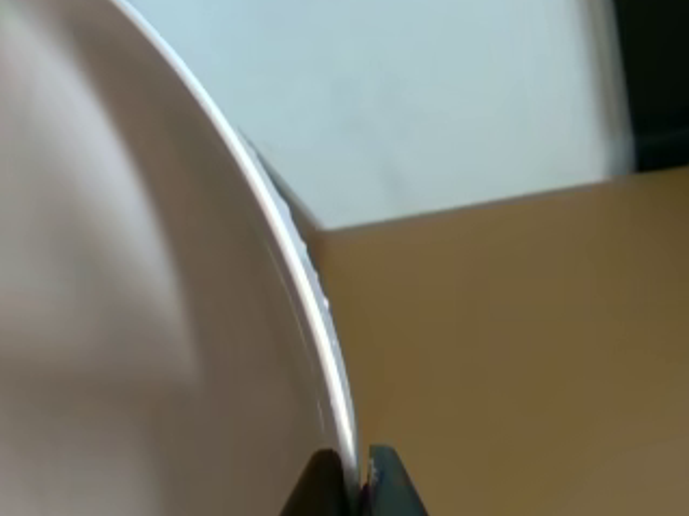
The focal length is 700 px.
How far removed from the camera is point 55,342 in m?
0.129

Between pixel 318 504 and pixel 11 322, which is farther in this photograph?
pixel 11 322

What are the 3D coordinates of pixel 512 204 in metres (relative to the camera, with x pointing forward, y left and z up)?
(0.823, -0.198, 0.064)

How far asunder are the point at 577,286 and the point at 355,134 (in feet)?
0.933

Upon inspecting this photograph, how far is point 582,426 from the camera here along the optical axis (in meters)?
0.668

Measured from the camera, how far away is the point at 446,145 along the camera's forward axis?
29.70 inches

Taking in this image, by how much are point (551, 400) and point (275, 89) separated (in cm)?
40.8

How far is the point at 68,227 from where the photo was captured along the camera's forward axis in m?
0.128

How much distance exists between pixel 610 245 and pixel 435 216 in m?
0.206

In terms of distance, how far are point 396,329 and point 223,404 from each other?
683mm

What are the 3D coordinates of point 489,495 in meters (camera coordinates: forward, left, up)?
(0.668, -0.138, -0.226)

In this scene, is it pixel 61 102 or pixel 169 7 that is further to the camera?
pixel 169 7

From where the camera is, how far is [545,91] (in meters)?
0.686

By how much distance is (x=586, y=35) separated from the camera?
627mm

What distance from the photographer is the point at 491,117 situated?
718 millimetres

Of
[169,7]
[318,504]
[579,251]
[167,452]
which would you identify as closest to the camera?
[318,504]

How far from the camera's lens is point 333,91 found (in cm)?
68.4

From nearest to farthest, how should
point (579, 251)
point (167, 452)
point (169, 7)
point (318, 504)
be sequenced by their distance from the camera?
point (318, 504) < point (167, 452) < point (169, 7) < point (579, 251)

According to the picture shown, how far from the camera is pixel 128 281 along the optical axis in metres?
0.126

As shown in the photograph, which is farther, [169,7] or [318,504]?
[169,7]

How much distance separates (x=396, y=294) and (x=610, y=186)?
271mm

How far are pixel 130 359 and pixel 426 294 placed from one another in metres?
0.694

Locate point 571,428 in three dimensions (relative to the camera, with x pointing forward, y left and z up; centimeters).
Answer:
(67.1, -21.7, -16.3)
